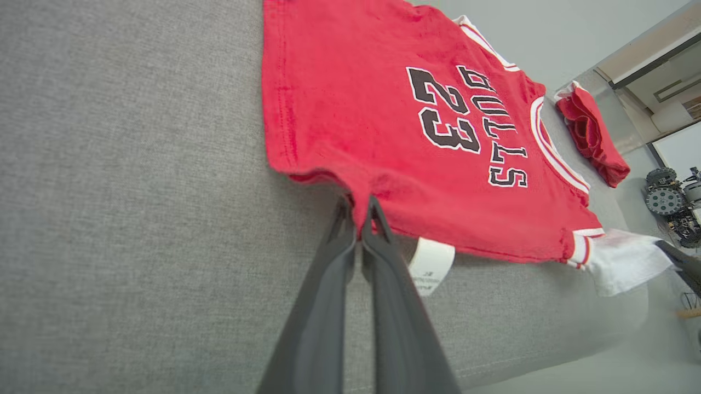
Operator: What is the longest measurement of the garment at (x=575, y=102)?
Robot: 20.1 centimetres
